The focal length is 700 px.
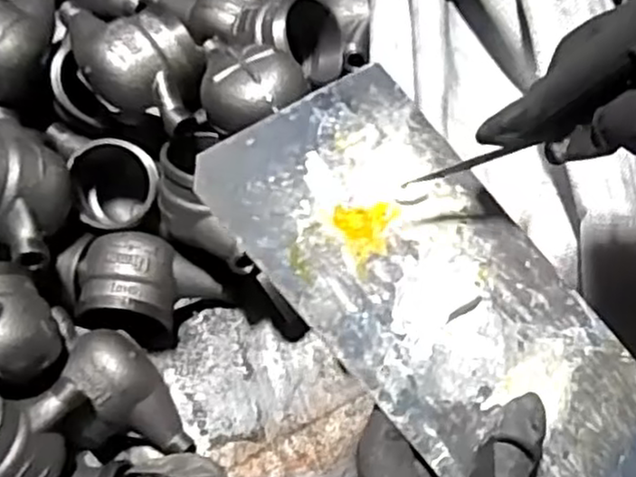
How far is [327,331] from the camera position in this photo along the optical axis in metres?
0.291

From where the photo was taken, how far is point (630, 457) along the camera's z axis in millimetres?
297

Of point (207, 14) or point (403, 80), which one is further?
point (207, 14)

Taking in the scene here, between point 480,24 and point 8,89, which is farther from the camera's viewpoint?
point 8,89

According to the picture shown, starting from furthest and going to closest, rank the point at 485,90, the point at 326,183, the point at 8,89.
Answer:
the point at 8,89 > the point at 485,90 > the point at 326,183

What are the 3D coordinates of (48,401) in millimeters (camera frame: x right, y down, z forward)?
(-199, 127, 572)

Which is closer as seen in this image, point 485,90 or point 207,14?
point 485,90

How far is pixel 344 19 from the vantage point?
0.685 metres

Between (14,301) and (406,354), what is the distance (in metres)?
0.389

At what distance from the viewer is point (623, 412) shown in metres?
0.308

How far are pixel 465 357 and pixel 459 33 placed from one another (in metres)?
0.356

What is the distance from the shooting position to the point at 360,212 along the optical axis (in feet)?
1.051

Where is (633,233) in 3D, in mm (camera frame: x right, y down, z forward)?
(204, -4, 425)

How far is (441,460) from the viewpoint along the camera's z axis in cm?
27.8

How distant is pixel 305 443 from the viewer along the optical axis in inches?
25.10

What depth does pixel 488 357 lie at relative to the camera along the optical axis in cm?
30.3

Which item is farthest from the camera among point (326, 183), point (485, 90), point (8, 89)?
point (8, 89)

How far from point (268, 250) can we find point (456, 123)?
10.54 inches

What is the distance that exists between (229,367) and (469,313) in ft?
1.316

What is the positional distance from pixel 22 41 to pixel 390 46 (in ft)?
1.004

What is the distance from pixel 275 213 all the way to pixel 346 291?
0.147ft

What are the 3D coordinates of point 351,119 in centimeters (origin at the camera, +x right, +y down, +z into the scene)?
(1.8, -5.5, 34.0)

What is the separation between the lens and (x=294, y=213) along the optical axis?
311 mm
